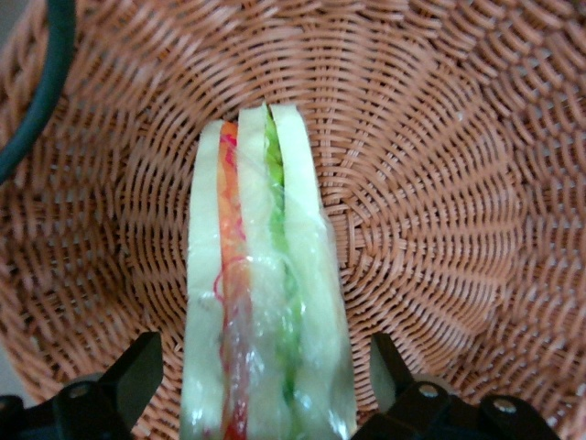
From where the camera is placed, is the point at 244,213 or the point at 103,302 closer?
the point at 244,213

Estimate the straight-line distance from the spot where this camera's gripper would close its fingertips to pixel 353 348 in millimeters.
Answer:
61

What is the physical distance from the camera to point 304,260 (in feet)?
0.443

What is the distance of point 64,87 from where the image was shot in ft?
0.466

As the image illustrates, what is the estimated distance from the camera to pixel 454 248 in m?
0.188

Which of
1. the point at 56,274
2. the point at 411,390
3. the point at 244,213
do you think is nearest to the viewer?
the point at 411,390

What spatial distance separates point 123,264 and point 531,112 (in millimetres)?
217

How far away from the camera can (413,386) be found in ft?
0.352

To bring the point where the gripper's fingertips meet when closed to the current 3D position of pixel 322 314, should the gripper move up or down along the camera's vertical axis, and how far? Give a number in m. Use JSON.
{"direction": "up", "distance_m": 0.019}

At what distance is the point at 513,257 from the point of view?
189 mm

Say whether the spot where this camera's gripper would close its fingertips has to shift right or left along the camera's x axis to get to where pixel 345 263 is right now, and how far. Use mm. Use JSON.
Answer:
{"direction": "right", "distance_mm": 39}

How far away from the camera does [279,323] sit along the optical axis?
127 millimetres

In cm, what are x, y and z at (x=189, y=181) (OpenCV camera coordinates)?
(-5.4, -2.2, 18.1)

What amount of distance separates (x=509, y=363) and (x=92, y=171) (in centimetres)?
23.4

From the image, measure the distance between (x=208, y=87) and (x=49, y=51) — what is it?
0.064 meters

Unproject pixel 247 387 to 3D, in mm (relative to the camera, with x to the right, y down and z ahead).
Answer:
(-16, 56, 121)

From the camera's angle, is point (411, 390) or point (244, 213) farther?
point (244, 213)

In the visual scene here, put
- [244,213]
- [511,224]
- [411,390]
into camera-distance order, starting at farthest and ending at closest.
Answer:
[511,224] → [244,213] → [411,390]

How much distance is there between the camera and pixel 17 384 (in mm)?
217

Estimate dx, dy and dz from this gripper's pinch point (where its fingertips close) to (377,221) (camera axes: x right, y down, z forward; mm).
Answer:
(55, -54, 23)

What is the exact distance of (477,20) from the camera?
15.2 centimetres

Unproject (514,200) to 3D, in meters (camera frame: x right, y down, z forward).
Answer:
(0.114, -0.013, 0.184)

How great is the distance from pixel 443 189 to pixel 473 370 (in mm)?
103

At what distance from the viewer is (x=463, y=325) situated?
0.651 feet

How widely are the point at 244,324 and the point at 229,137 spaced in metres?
0.078

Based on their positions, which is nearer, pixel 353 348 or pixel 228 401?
pixel 228 401
